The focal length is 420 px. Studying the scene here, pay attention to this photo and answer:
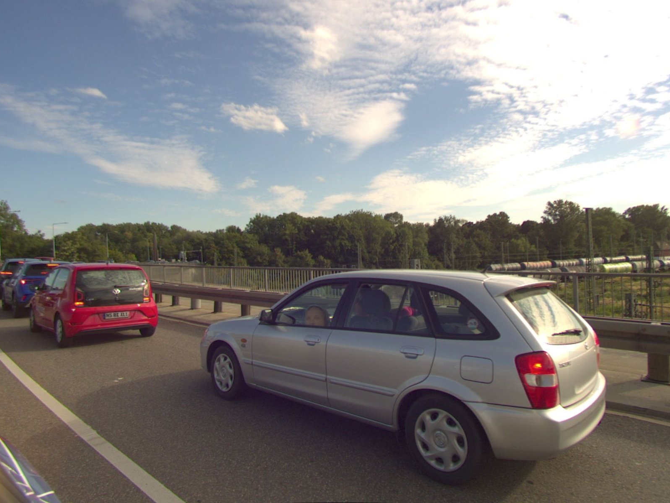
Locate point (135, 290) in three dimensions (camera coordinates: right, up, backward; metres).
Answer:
(-3.74, -0.70, -7.90)

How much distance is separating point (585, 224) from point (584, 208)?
1.98m

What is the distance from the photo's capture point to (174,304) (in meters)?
12.8

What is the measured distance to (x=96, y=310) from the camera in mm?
7351

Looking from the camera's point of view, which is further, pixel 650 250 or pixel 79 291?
pixel 650 250

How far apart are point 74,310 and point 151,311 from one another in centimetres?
127

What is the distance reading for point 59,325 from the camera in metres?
7.34

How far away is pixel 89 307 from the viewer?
741cm

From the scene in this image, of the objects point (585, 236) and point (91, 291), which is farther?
point (585, 236)

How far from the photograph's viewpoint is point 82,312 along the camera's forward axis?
7.23 m

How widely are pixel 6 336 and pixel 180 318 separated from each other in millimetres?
3494

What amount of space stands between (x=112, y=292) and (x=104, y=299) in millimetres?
205

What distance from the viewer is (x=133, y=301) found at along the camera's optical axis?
777 cm

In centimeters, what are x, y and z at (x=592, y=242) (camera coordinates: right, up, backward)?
(3351, 117, -5373)

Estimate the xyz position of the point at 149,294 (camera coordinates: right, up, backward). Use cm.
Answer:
(-360, -80, -818)

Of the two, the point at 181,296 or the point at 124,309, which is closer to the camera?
the point at 124,309

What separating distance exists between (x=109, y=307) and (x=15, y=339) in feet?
8.04

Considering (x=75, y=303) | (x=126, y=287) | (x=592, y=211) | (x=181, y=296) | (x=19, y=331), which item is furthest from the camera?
(x=592, y=211)

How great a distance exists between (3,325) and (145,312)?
200 inches

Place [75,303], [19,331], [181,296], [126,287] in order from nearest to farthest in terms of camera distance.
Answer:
1. [75,303]
2. [126,287]
3. [19,331]
4. [181,296]

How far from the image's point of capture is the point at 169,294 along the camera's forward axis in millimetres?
12193

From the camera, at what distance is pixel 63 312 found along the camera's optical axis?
717 cm

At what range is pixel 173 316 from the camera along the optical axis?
11.2 metres
